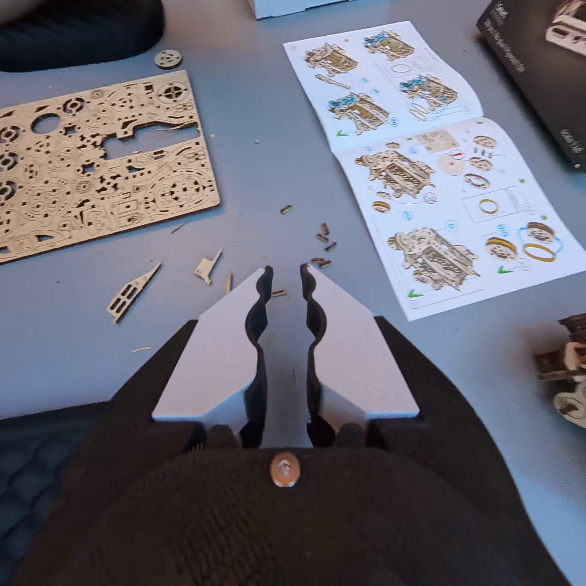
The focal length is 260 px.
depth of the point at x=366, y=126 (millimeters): 221
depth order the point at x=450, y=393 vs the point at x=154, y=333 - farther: point at x=154, y=333
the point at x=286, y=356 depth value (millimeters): 162
